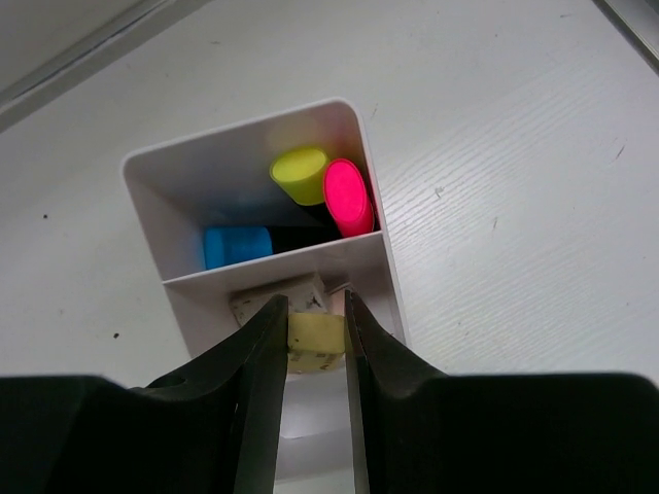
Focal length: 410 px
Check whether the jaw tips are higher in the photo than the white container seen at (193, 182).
no

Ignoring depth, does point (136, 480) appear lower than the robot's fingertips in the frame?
yes

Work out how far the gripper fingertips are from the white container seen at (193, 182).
approx. 8.0cm

